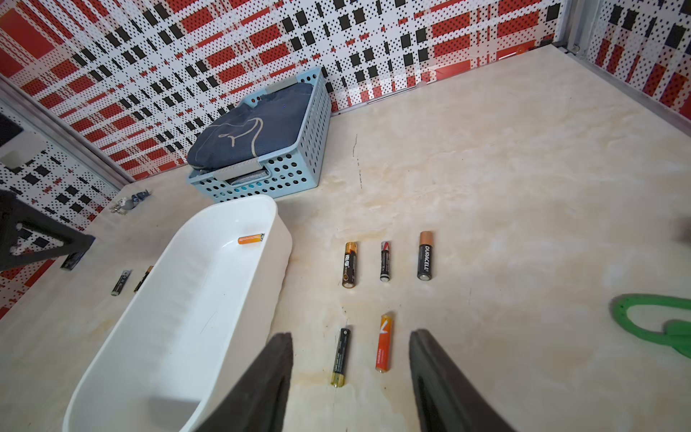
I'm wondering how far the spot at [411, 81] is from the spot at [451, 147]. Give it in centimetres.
27.7
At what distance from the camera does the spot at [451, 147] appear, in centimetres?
35.3
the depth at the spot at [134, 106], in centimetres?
62.5
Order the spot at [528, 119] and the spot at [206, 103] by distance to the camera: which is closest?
spot at [528, 119]
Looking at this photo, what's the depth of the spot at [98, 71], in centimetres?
56.3
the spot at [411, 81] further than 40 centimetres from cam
yep
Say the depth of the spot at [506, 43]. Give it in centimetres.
47.9
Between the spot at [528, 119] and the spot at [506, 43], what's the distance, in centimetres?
24.7
